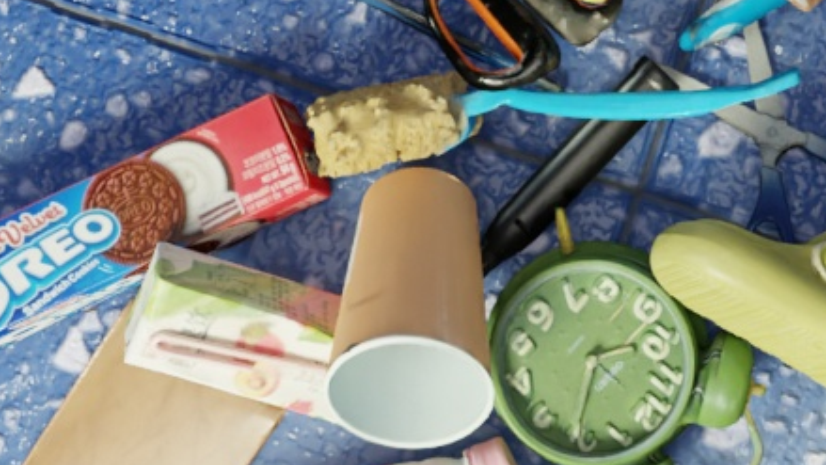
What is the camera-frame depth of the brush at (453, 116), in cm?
84.8
